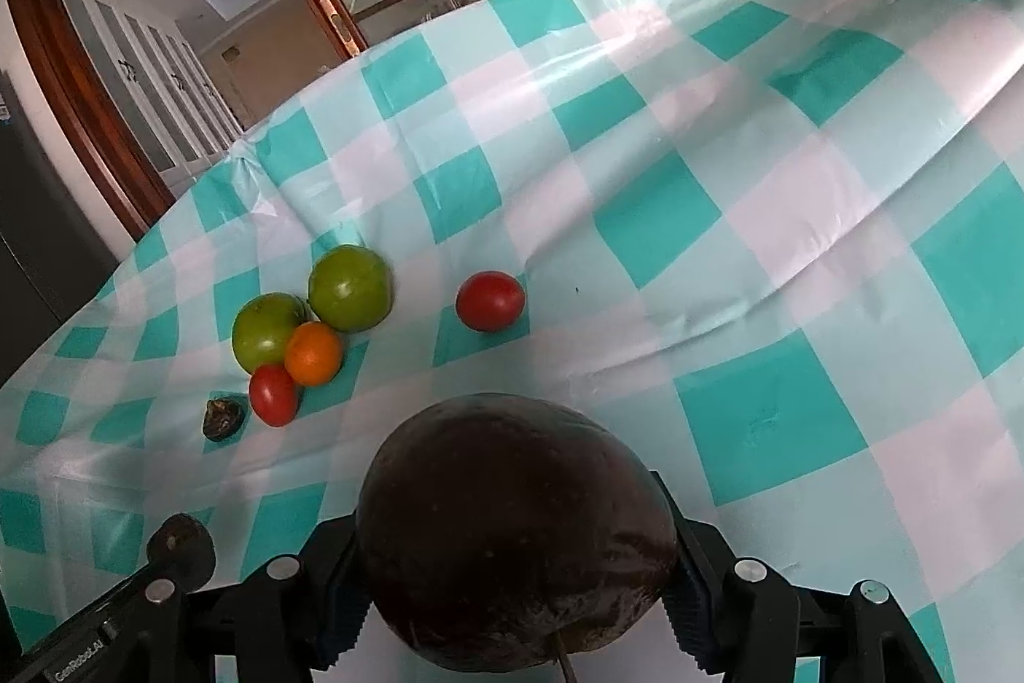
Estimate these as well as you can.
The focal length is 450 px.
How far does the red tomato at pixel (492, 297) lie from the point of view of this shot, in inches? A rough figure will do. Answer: 9 inches.
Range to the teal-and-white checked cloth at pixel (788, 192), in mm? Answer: 142 millimeters.
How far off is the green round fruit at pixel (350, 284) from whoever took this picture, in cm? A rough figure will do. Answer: 27 centimeters.
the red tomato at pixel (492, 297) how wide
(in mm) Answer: 36 millimeters.
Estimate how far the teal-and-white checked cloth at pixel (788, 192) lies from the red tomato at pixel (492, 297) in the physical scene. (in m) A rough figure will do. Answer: 0.14 meters.
